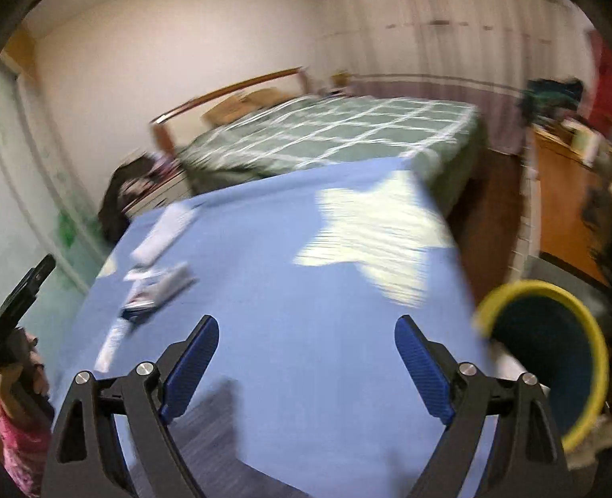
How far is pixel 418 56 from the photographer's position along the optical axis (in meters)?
1.91

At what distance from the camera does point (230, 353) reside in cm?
21.8

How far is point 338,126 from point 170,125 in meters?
1.58

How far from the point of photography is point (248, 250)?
330mm

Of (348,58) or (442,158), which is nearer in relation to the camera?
(442,158)

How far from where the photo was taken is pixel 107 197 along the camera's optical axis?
5.019 feet

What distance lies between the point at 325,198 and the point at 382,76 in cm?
302.0

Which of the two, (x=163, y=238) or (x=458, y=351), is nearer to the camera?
(x=458, y=351)

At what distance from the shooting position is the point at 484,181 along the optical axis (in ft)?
5.32

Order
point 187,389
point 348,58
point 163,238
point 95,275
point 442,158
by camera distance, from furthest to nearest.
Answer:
point 348,58
point 95,275
point 442,158
point 163,238
point 187,389

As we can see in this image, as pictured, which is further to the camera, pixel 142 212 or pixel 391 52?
pixel 391 52

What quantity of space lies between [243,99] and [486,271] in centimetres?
254.4

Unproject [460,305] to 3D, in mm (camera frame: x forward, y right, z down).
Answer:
(195, 146, 53)

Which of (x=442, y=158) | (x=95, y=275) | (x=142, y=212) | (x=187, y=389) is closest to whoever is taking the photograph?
(x=187, y=389)

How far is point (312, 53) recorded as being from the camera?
8.161 ft

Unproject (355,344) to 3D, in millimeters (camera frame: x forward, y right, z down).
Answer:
(198, 43, 82)

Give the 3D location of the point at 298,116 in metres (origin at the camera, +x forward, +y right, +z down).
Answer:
(1.801, -0.062, -1.077)

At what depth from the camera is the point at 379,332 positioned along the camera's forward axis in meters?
0.20

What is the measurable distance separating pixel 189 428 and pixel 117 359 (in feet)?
0.53

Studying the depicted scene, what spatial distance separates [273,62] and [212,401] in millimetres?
3125

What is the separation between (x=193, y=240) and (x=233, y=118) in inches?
80.39

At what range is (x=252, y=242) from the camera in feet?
1.12

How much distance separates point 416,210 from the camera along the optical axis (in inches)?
12.01
